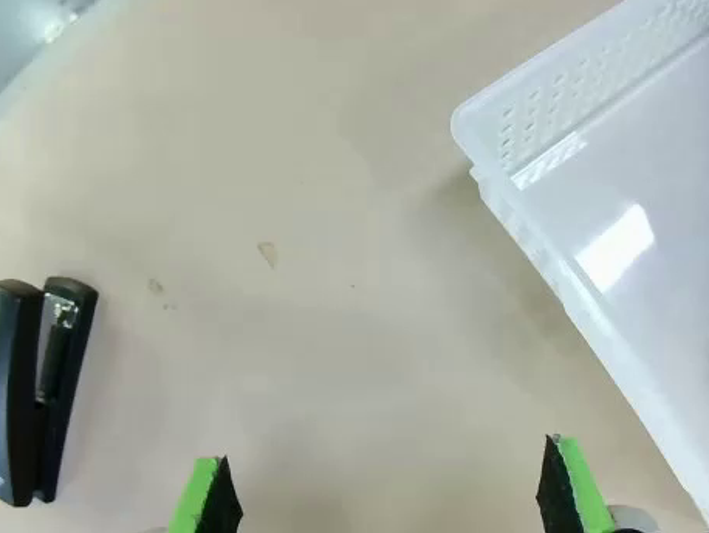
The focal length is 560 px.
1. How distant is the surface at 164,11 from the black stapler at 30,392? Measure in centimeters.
22.5 cm
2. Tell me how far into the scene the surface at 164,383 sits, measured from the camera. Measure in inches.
10.0 in
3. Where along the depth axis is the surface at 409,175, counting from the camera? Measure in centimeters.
25.3 cm
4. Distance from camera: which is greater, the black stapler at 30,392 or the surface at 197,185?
the surface at 197,185
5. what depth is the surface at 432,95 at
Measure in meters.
0.259 m
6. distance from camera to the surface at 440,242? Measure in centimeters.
24.5 cm
